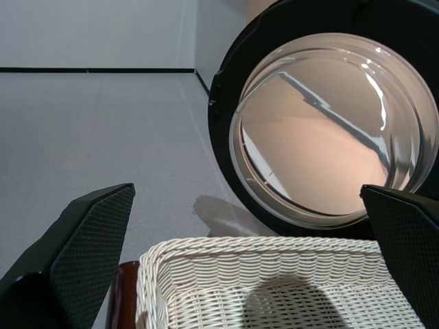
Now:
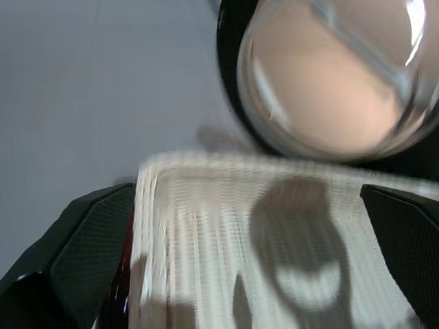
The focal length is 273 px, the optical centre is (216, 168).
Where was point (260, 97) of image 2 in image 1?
[253, 168]
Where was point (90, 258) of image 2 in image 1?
on the gripper
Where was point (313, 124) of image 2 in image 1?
[306, 190]
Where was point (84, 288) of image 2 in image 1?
on the gripper
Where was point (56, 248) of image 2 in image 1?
on the gripper
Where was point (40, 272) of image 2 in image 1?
on the gripper
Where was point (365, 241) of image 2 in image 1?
[378, 309]
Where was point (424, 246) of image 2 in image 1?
on the gripper
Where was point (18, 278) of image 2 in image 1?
on the gripper
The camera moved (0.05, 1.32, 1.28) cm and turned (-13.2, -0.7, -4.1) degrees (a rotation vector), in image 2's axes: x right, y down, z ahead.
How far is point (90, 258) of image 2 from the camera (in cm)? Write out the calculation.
Same point in image 1: it moves with the camera, so can't triangulate
Depth by eye: about 7.9 cm
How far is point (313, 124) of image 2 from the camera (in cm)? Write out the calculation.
Same point in image 1: (306, 190)
Lens distortion: small
With the camera's turn undone = (306, 190) rotated by (13.2, 0.7, 4.1) degrees = (311, 133)
Shift in y = 133 - 124 = 9 px, too small to triangulate
Depth by eye: about 39.8 cm
